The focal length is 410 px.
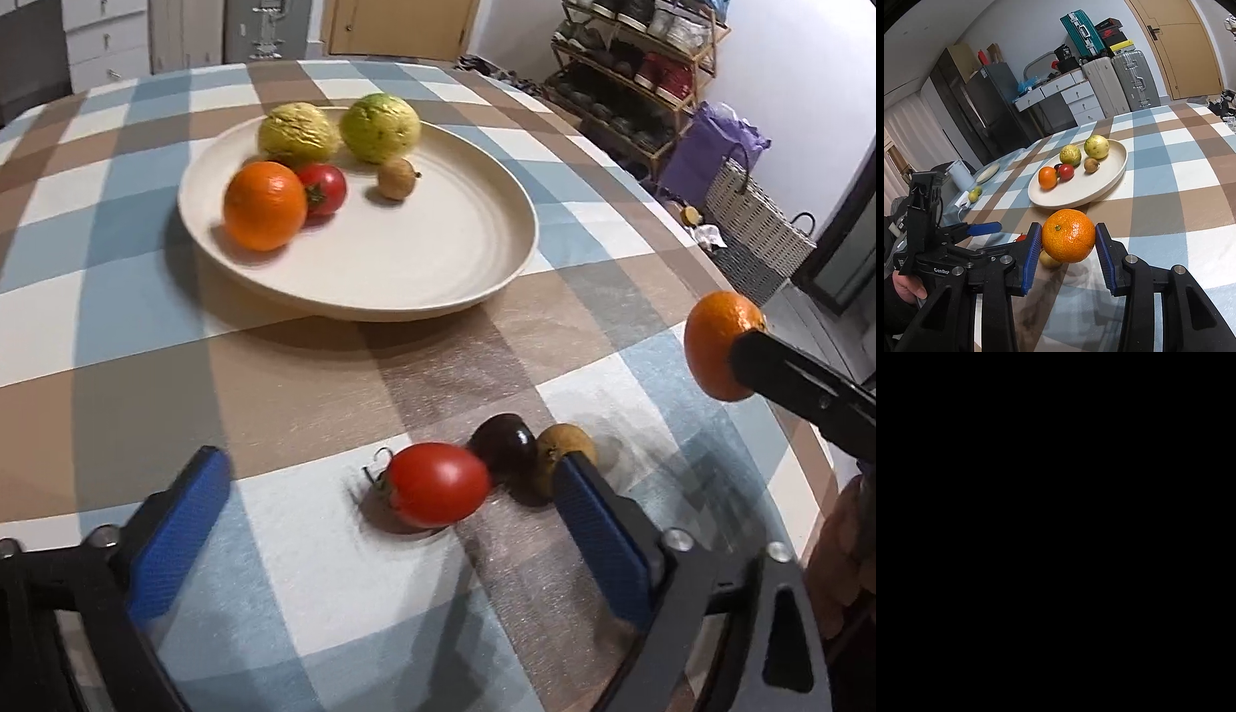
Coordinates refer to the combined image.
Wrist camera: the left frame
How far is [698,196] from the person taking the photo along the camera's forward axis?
42.87 inches

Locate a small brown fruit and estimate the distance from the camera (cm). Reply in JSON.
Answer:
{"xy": [398, 178], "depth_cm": 22.0}

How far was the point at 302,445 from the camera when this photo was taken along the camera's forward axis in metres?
0.141

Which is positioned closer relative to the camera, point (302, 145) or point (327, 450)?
point (327, 450)

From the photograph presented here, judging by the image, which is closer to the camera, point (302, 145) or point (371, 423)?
point (371, 423)

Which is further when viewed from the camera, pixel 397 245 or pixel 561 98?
pixel 561 98

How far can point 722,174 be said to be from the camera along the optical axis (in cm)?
83.4

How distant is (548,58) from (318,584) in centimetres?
234.8

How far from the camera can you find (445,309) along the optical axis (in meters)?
0.164

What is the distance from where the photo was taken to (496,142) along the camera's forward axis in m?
0.342

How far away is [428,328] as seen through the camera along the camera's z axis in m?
0.190

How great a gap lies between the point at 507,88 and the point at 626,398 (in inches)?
19.30

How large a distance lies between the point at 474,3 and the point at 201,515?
8.972 ft

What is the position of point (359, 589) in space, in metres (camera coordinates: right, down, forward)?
(-0.024, 0.077, 0.118)

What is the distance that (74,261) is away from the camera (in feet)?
0.496

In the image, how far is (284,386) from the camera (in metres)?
0.152

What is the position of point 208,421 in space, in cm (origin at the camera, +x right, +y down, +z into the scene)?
(-8.4, 2.6, 13.4)

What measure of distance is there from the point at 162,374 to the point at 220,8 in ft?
5.403
